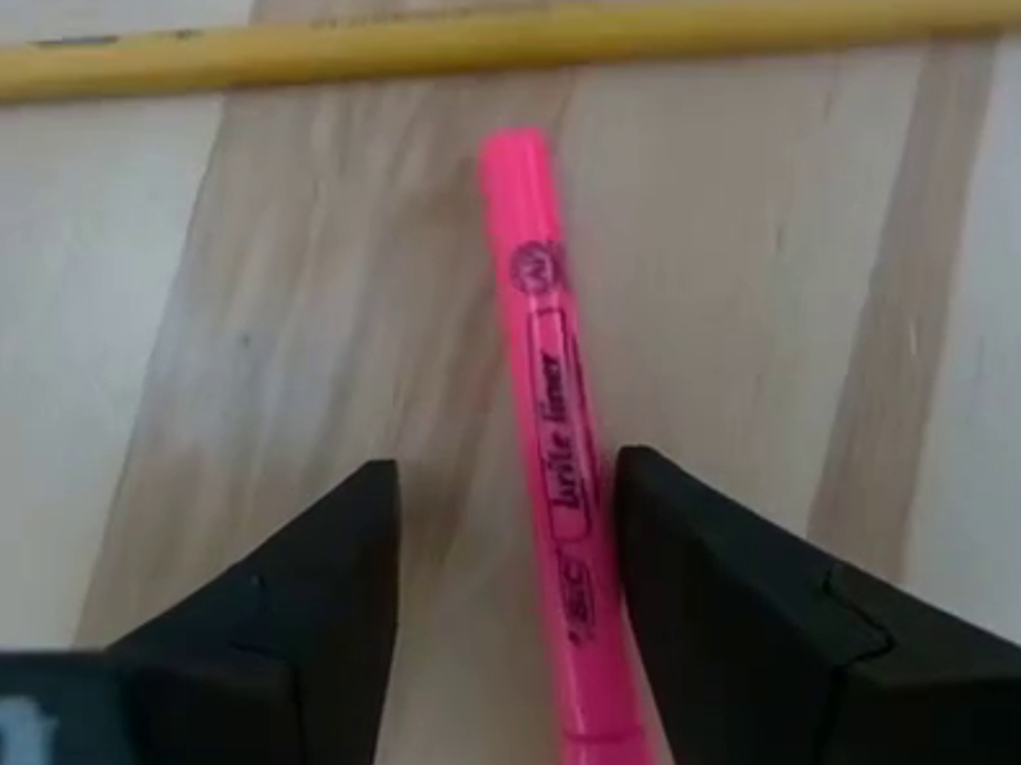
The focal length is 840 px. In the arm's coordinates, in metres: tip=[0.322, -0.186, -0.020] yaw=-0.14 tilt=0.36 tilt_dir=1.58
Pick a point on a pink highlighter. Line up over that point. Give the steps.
Pink highlighter: pixel (557, 456)
Going straight down, the gripper lands at: (517, 498)
Gap right in the image ≈ 0.004 m
Gap up in the image ≈ 0.008 m
Image right, in the arm's axes = (cos(yaw), sin(yaw)) = (cos(-0.14), sin(-0.14)) = (0.990, -0.140)
Image up, in the arm's axes = (-sin(yaw), cos(yaw)) = (0.140, 0.990)
Move = gap right · image right + gap up · image up = 0.004 · (0.990, -0.140) + 0.008 · (0.140, 0.990) = (0.005, 0.007) m
Goal = tip + move = (0.322, -0.186) + (0.005, 0.007) = (0.327, -0.179) m
Length of the move = √(0.005² + 0.007²) = 0.009 m
Already lined up (within 0.02 m)? 0.009 < 0.02, so yes
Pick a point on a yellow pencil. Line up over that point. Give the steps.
Yellow pencil: pixel (443, 42)
Going straight down, the gripper lands at: (517, 498)
Gap right in the image ≈ -0.009 m
Gap up in the image ≈ 0.055 m
Image right, in the arm's axes = (cos(yaw), sin(yaw)) = (cos(-0.14), sin(-0.14)) = (0.990, -0.140)
Image up, in the arm's axes = (-sin(yaw), cos(yaw)) = (0.140, 0.990)
Move = gap right · image right + gap up · image up = -0.009 · (0.990, -0.140) + 0.055 · (0.140, 0.990) = (-0.001, 0.056) m
Goal = tip + move = (0.322, -0.186) + (-0.001, 0.056) = (0.321, -0.130) m
Length of the move = √((-0.001)² + 0.056²) = 0.056 m
Already lined up (within 0.02 m)? 0.056 ≥ 0.02, so no
